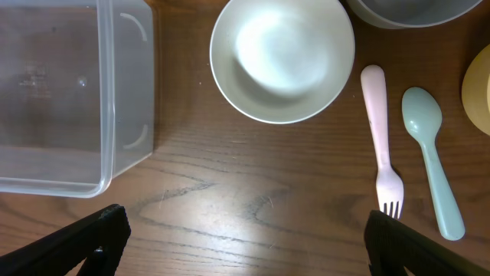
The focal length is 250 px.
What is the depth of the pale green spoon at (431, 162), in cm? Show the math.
Actual size ≈ 15.5 cm
Opposite edges: (416, 87), (447, 238)
Size in the image = √((447 - 416)² + (238 - 87)²) = 154 px
Distance = focal length × actual size / size in the image = 250 × 15.5 / 154 = 25.2 cm
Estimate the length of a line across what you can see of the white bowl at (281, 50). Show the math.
Actual size ≈ 11.7 cm
Opposite edges: (210, 61), (352, 61)
Size in the image = 352 - 210 = 142 px
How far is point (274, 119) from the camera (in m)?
0.21
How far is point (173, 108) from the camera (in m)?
0.27
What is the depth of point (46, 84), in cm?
28.2
